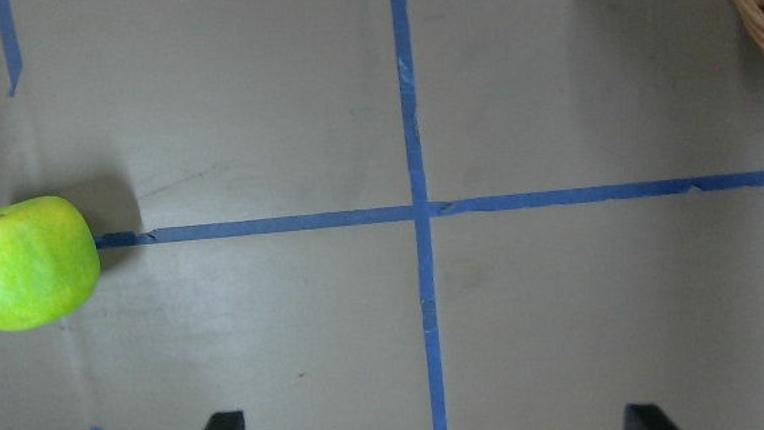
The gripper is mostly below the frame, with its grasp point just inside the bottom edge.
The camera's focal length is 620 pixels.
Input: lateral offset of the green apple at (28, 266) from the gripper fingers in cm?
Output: left by 22.0 centimetres
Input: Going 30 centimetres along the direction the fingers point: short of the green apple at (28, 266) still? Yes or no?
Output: no
